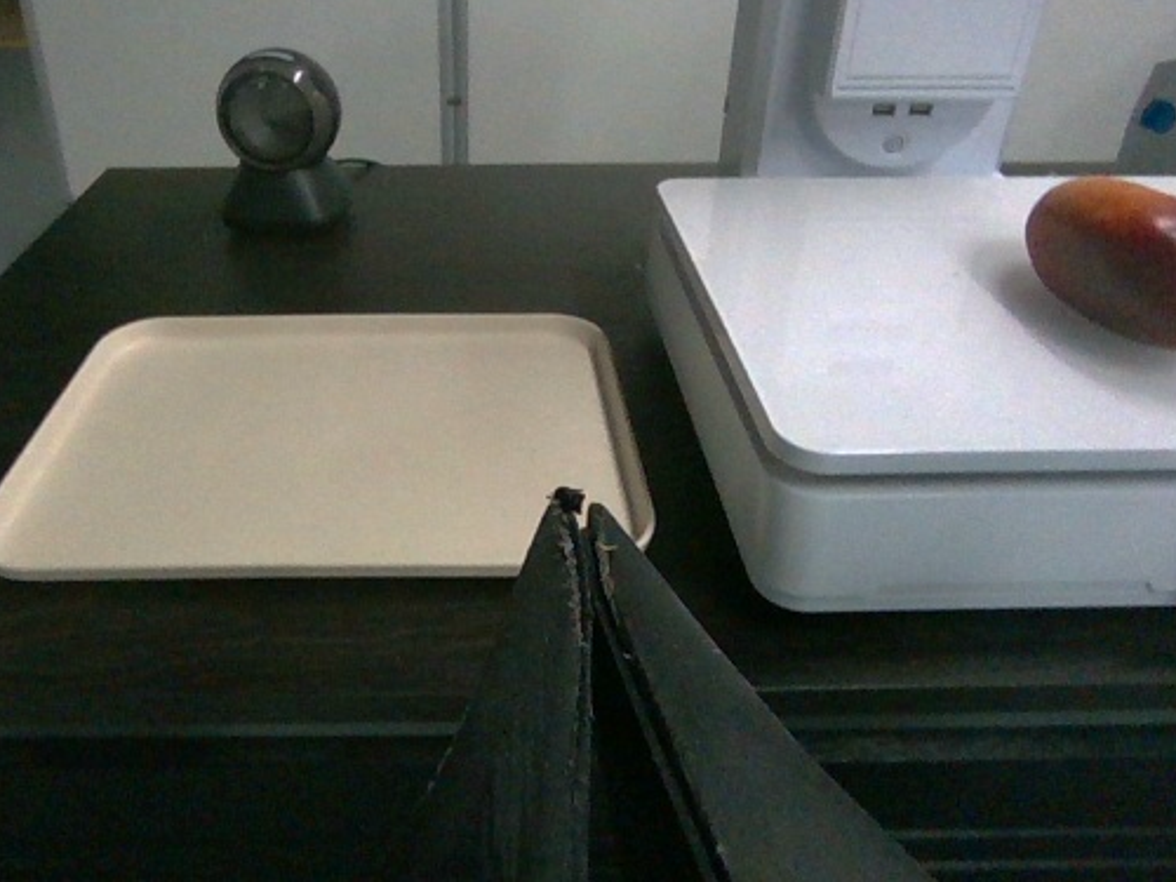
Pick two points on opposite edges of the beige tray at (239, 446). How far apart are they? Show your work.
Actual size ≈ 30.0 cm
Edges: (26, 448), (633, 444)
Apparent size = sqrt((633 - 26)^2 + (448 - 444)^2) = 607 px
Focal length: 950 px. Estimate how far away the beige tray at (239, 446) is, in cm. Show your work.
Depth = focal length * actual size / apparent size = 950 * 30.0 / 607 = 47.0 cm
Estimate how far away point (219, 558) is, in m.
0.41
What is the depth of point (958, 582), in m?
0.35
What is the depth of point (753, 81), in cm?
63.9
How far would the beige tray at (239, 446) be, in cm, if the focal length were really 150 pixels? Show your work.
Depth = focal length * actual size / apparent size = 150 * 30.0 / 607 = 7.4 cm
